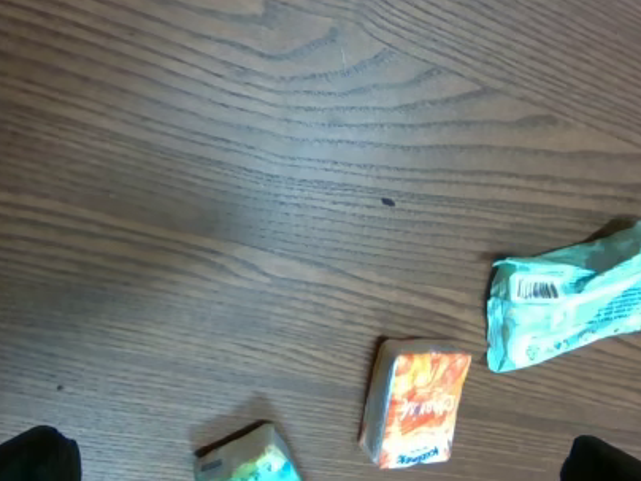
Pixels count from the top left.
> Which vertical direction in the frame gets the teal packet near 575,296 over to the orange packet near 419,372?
Down.
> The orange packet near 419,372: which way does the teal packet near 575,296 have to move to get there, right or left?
Left.
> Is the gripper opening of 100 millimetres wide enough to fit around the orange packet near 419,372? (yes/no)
Yes.
